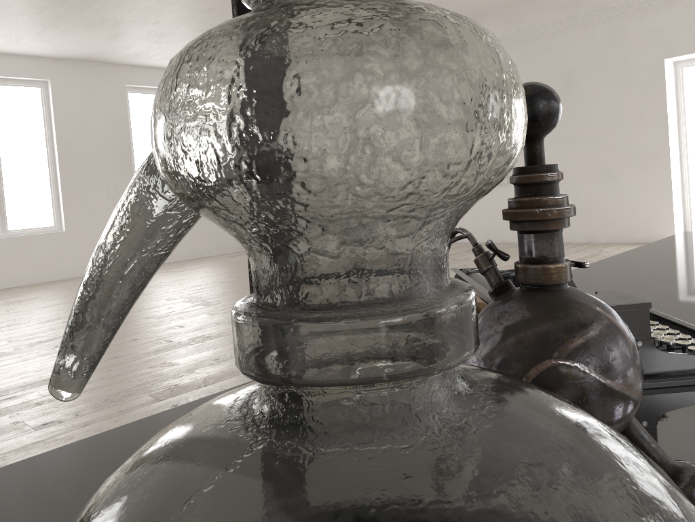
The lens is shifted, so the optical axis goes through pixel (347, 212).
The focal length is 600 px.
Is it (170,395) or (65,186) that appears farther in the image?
(65,186)

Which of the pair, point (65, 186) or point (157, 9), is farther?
point (65, 186)

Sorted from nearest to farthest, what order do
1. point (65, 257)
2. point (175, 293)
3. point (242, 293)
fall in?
point (242, 293) → point (175, 293) → point (65, 257)

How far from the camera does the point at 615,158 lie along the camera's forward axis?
8991mm

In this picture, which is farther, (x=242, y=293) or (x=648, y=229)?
(x=648, y=229)

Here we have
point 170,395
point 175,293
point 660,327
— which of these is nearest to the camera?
point 660,327

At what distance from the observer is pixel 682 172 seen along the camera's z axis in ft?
28.8

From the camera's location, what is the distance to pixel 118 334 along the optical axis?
5.44 meters

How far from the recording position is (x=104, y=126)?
11005 mm

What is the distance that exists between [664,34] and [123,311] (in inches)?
380

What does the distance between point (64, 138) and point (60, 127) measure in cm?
20

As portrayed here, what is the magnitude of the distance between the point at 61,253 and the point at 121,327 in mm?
5423

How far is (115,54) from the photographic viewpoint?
1043 centimetres

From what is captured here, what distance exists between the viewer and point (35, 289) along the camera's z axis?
9223mm

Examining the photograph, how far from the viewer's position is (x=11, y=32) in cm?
876

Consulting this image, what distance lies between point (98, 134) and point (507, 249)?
24.5 feet

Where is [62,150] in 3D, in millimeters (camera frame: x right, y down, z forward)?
(-4966, -1086, 10464)

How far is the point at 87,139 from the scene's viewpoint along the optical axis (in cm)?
1077

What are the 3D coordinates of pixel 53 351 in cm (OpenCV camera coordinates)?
(-243, 115, 497)

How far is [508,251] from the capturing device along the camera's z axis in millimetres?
9106

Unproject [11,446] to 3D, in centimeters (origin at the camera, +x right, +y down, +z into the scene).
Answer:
(-167, 116, 298)

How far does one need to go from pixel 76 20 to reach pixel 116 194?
3.61 metres

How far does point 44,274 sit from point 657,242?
10.3 m
